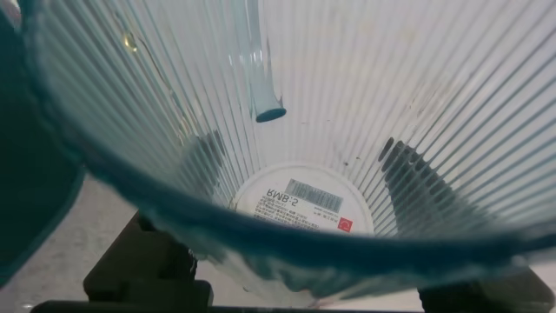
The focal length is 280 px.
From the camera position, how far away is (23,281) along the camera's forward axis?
19.2 cm

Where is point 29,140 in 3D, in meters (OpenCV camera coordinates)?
(-0.141, -0.011, 0.159)

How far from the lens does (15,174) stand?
154 millimetres

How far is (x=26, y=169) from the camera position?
0.510 ft

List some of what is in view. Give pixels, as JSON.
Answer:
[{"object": "ribbed cup", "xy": [295, 130]}]

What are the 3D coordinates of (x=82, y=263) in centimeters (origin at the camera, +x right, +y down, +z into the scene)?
(-16.3, 8.7, 23.5)

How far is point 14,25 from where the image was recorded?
0.484ft

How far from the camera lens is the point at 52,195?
150mm

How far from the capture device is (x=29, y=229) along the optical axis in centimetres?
13.6

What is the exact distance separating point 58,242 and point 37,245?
10.6 centimetres

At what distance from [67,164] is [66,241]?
106mm

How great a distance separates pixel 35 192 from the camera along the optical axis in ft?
0.493

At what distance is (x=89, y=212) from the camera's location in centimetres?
25.1
